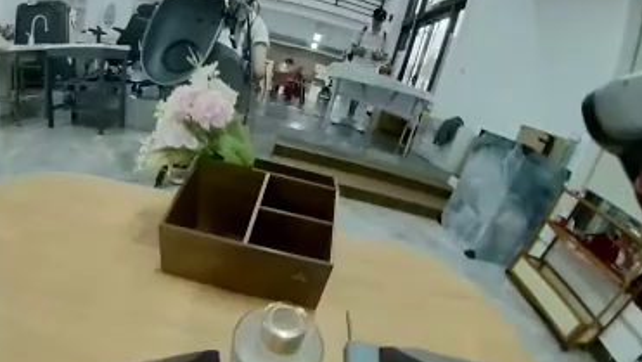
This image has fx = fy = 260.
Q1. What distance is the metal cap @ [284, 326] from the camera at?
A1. 6.2 inches

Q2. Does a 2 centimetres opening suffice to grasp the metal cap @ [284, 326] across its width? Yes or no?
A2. no

